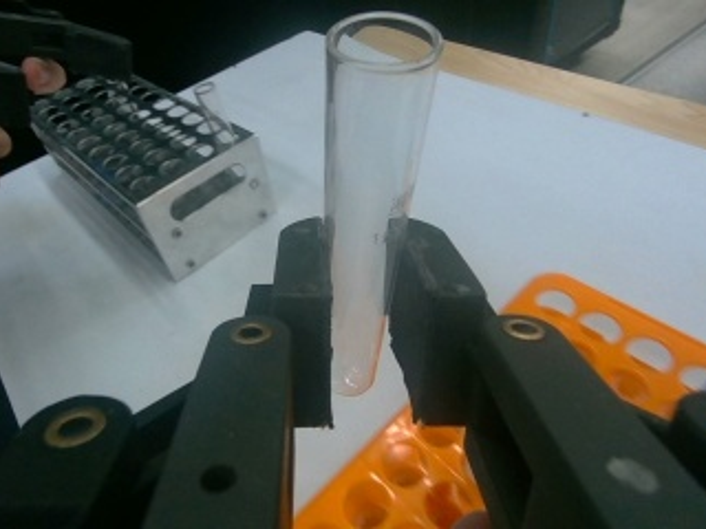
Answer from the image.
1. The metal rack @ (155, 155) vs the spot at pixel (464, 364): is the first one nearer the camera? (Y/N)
N.
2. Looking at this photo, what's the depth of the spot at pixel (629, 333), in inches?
It's roughly 9.0 inches from the lens.
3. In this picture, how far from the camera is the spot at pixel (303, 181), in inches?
It's about 16.6 inches away.
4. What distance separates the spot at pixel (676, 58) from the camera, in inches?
Roughly 73.6 inches.
